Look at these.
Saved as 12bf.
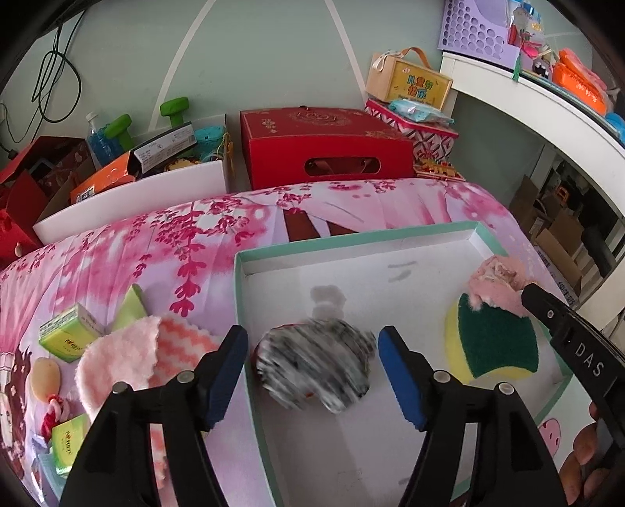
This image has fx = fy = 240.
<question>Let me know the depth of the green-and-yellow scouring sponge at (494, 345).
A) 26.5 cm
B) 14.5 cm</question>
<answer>B</answer>
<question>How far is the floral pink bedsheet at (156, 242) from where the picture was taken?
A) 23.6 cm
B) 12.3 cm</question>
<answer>A</answer>
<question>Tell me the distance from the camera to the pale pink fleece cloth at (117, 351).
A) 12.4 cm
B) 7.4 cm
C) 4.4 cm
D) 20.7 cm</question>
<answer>A</answer>
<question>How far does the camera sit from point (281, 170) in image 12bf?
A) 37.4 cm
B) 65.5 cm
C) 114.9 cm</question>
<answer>A</answer>
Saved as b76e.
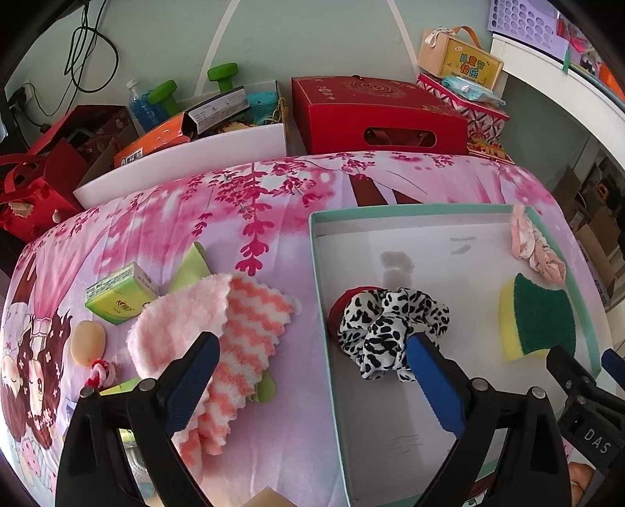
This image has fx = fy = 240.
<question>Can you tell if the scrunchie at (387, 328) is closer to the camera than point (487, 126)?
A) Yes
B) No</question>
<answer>A</answer>
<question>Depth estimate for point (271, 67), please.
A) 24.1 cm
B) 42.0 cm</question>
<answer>B</answer>
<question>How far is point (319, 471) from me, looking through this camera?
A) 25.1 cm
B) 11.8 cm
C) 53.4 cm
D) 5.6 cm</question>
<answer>B</answer>
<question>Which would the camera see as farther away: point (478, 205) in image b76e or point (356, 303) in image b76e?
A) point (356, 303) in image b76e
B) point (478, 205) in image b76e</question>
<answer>B</answer>
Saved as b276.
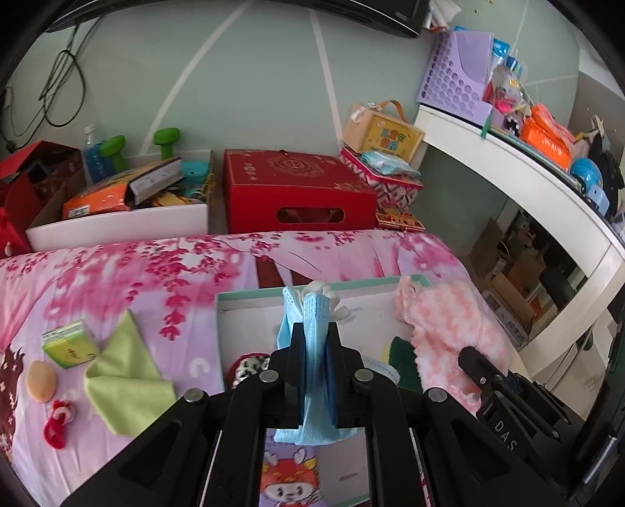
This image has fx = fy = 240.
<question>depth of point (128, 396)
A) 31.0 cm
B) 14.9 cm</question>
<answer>B</answer>
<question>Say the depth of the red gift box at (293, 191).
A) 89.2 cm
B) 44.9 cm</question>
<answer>B</answer>
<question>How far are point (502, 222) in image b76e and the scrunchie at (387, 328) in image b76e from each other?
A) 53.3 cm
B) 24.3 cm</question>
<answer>B</answer>
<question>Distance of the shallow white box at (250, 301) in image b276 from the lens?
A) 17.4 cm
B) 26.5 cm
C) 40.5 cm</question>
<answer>B</answer>
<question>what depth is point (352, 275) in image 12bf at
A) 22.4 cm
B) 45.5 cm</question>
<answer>A</answer>
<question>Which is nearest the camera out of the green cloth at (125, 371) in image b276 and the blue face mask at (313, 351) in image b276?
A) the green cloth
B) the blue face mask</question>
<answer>B</answer>
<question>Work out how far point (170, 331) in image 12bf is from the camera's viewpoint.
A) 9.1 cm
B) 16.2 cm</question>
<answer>B</answer>
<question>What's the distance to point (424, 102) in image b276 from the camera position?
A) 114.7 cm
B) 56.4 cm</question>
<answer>B</answer>
